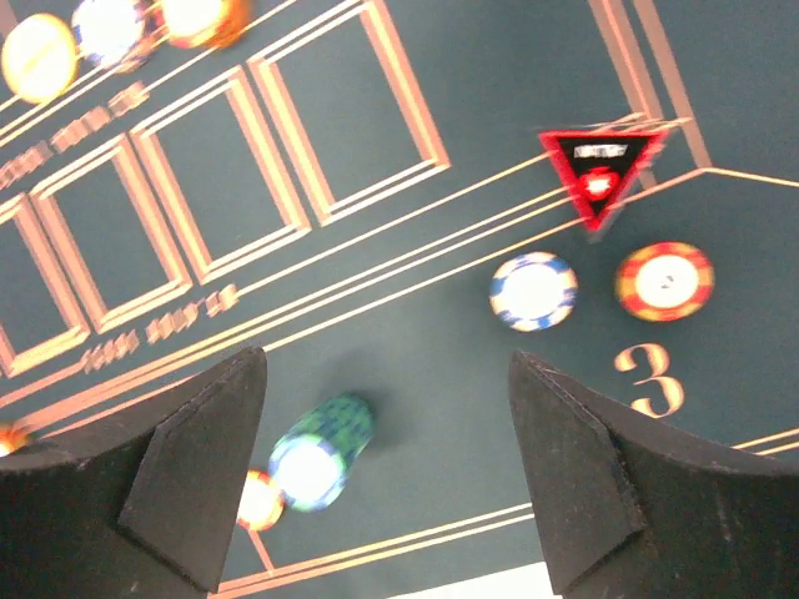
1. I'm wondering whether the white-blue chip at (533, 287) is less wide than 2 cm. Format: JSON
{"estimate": false}
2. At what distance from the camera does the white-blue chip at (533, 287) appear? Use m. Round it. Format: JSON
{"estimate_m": 0.26}
